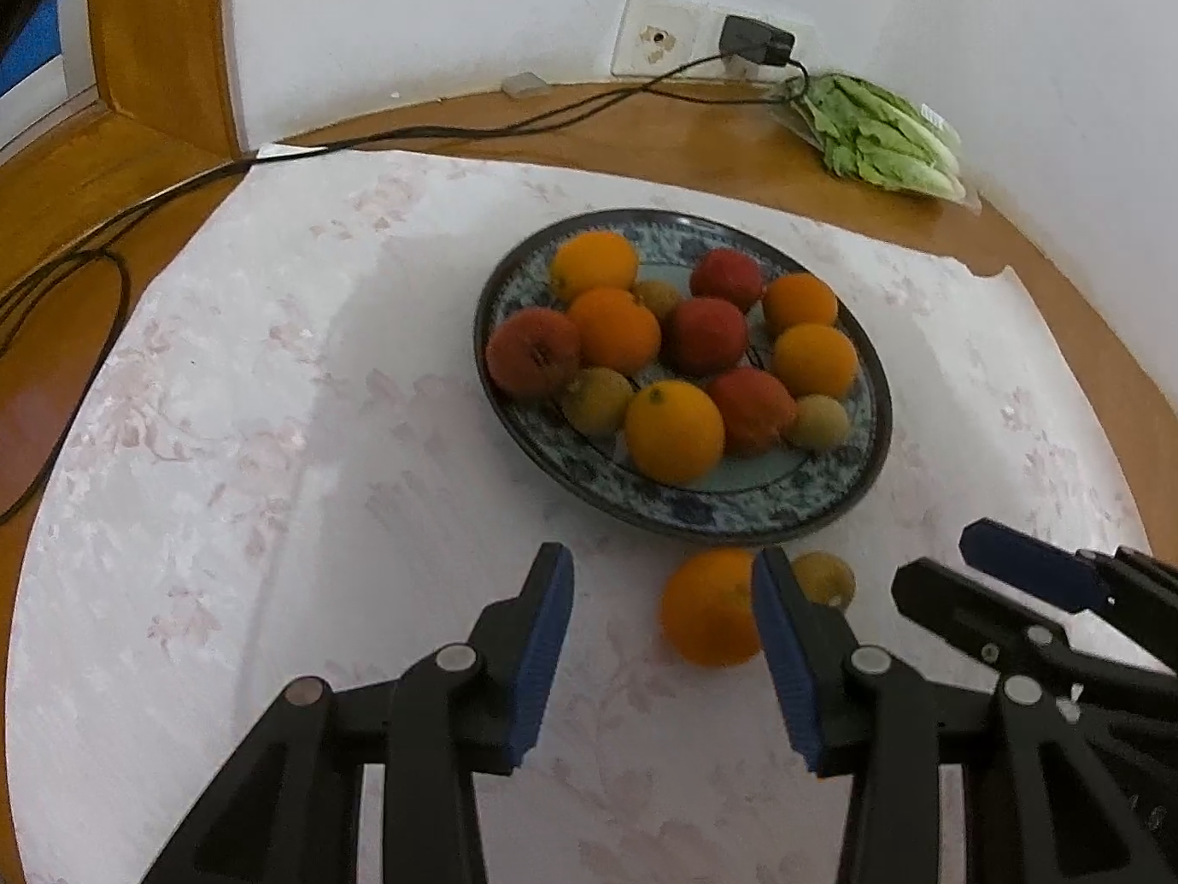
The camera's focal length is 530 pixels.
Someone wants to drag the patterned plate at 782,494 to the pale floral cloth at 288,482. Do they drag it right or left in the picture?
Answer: left
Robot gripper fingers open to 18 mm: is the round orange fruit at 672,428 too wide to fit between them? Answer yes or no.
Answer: yes
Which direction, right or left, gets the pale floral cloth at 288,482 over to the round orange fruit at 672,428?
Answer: right
